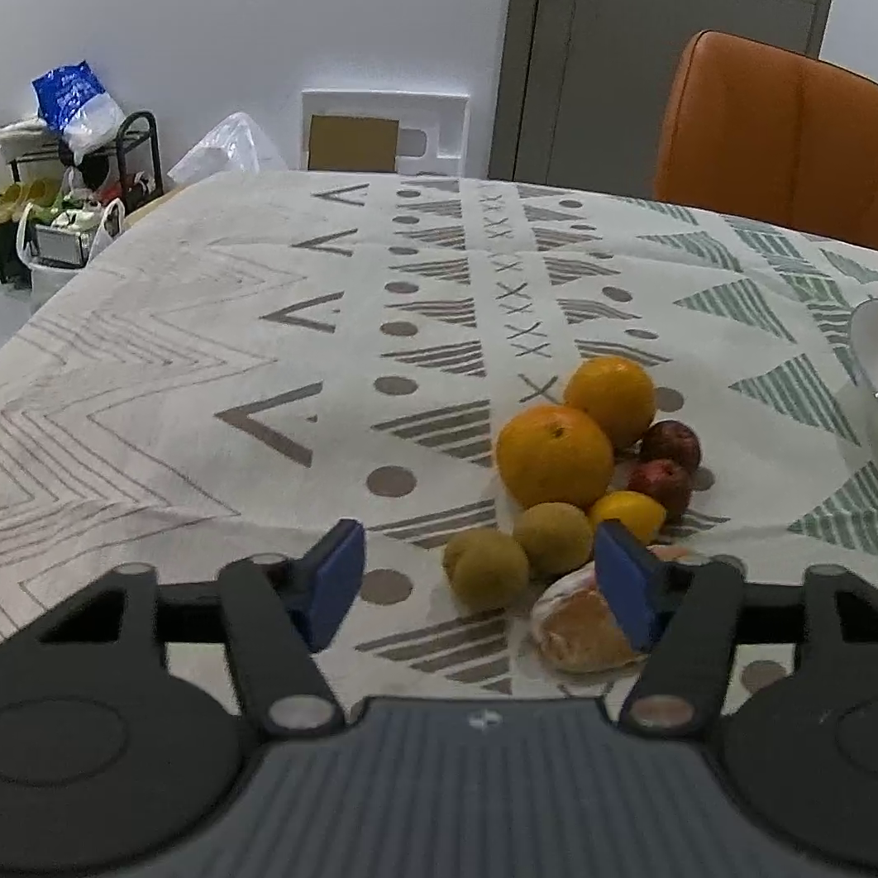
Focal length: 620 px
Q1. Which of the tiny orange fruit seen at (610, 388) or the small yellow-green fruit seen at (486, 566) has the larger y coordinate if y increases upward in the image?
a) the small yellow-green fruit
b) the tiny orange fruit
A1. b

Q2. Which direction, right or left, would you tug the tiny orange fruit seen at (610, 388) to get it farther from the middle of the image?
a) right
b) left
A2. a

